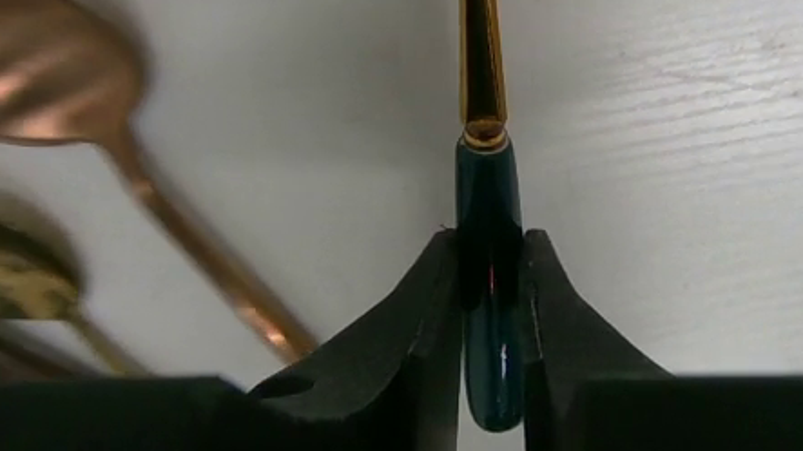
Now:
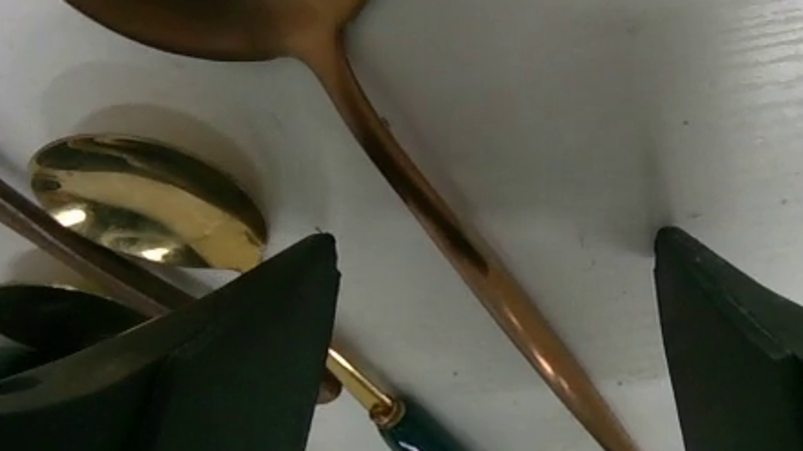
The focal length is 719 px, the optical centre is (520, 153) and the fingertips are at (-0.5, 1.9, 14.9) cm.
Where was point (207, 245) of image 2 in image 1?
[16, 294]
